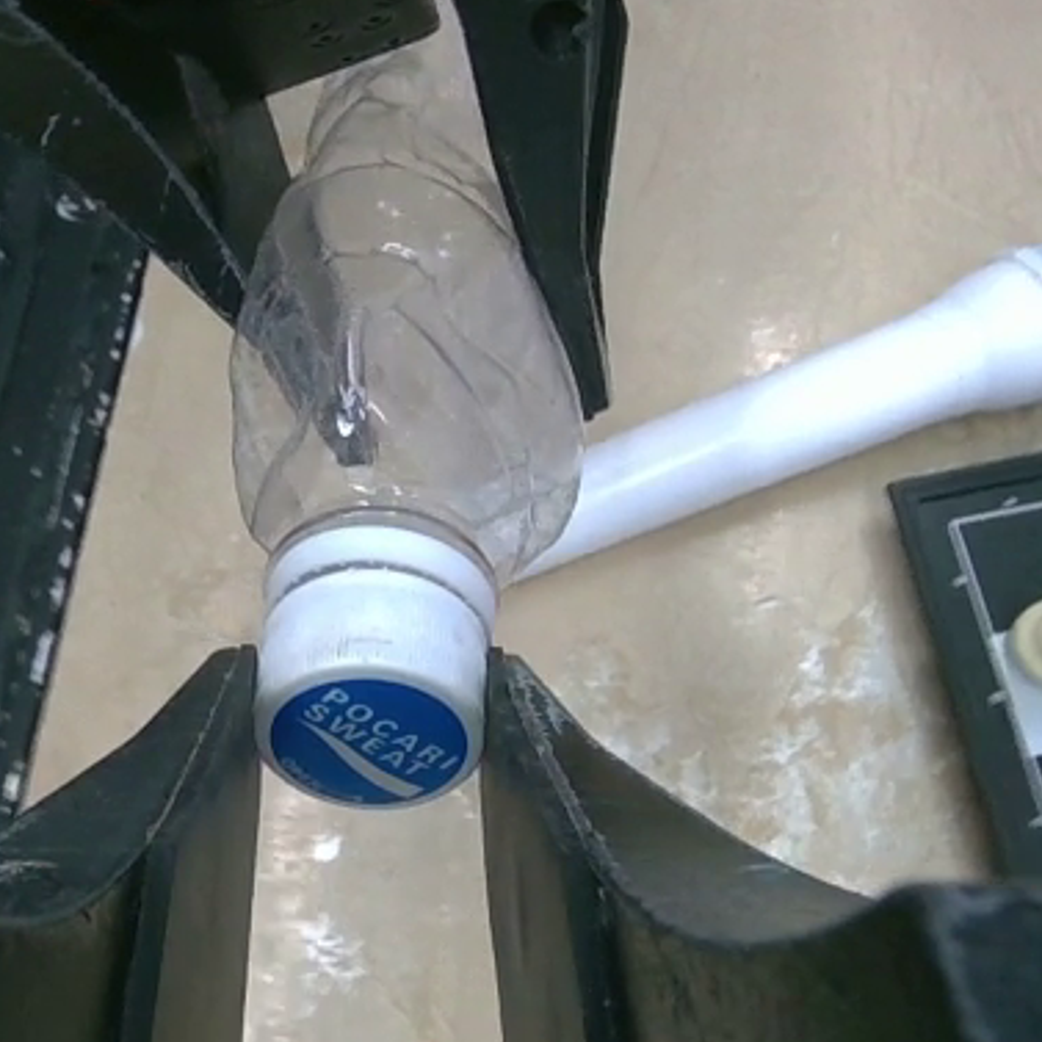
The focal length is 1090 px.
Q1. If your backpack had only a little room left, which would be harder to squeeze in: the bottle at (x=407, y=421) or the cap at (x=377, y=612)?
A1. the bottle

Q2. Standing equally far from each, which of the cap at (x=377, y=612) or the bottle at (x=407, y=421) would call for the shorter focal length to fill the shot?
A2. the bottle

